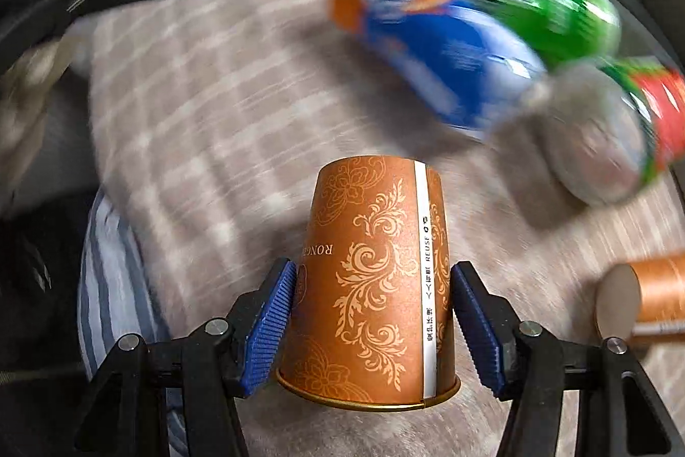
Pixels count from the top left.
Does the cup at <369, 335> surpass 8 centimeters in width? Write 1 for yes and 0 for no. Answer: 0
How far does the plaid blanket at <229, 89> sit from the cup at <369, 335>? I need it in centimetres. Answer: 17.7
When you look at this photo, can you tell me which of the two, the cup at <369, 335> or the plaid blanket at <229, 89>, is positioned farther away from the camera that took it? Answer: plaid blanket
